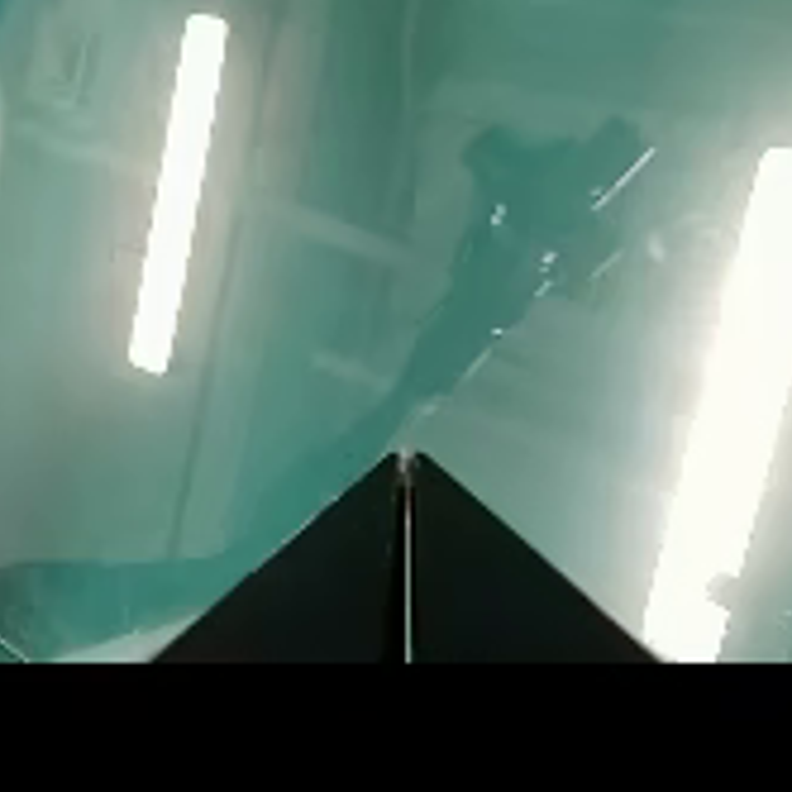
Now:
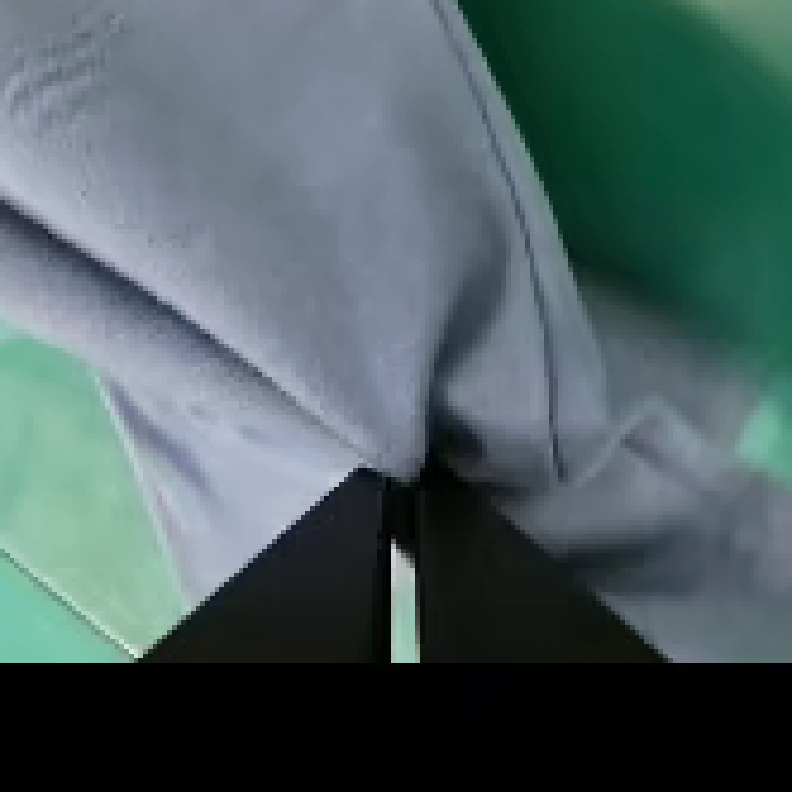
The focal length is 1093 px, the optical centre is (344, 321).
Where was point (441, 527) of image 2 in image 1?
on the gripper
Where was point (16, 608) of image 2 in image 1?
out of view
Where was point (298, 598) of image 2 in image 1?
on the gripper
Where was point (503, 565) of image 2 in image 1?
on the gripper
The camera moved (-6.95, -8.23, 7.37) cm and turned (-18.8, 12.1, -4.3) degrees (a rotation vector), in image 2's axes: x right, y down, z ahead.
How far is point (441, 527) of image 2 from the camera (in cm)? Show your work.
In image 1: it moves with the camera, so can't triangulate
Depth by eye ≈ 13.6 cm
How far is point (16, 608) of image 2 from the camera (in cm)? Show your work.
In image 1: out of view, so can't triangulate
Depth by eye ≈ 51.8 cm
